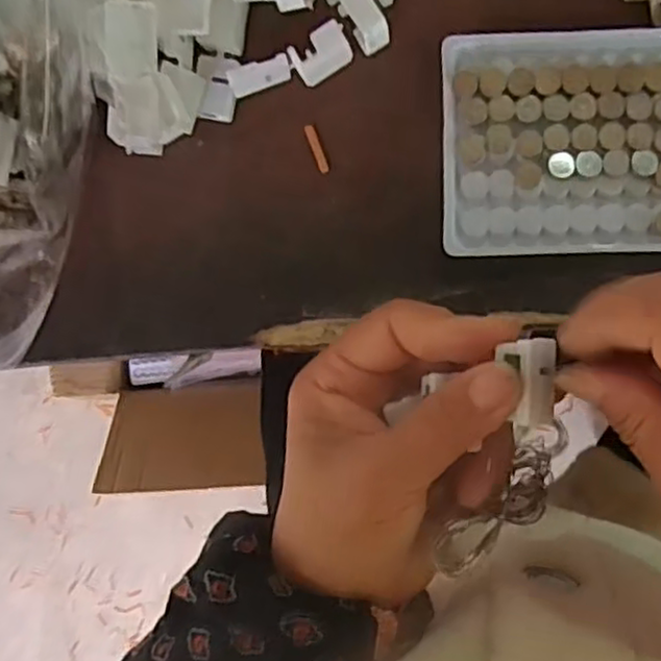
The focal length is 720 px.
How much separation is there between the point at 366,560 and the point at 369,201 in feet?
0.543

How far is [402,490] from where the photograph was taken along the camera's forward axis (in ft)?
0.748

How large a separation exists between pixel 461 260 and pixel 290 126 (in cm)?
10.0

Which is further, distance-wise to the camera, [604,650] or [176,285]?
[176,285]

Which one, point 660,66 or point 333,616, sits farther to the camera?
point 660,66

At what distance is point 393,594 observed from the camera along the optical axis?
25.1 centimetres

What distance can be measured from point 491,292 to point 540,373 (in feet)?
0.340

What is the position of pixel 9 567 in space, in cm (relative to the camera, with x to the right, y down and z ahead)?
(-47.0, 36.0, 114.1)

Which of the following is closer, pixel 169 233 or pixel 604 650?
pixel 604 650

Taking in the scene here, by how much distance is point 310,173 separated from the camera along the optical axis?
1.116ft

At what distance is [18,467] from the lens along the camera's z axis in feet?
3.774

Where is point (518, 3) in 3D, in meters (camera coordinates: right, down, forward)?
(0.085, -0.144, 0.322)

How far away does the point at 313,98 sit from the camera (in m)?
0.341

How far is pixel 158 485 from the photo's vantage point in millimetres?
871

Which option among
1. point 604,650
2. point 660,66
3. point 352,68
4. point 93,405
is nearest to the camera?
point 604,650

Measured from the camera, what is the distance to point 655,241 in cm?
29.9

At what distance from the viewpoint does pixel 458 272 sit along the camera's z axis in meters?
0.318

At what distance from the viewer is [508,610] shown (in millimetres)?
251

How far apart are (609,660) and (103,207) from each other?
0.944 feet

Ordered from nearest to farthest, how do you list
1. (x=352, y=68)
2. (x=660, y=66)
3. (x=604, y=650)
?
(x=604, y=650) < (x=660, y=66) < (x=352, y=68)

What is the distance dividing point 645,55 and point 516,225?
0.090 metres

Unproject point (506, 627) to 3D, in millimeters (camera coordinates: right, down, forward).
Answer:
(63, 105, 242)

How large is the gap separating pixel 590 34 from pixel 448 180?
0.287ft
